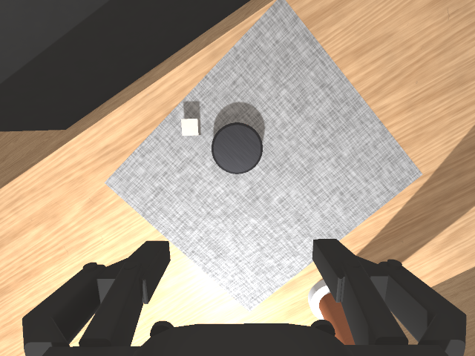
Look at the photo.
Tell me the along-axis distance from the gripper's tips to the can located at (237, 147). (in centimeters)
27.4 centimeters
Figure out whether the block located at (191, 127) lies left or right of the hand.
left
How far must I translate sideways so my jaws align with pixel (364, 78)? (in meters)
right: 0.207 meters
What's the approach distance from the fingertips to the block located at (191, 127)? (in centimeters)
28.1 centimeters
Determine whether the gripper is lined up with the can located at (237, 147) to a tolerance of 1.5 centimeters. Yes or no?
no
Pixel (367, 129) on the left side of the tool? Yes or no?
no
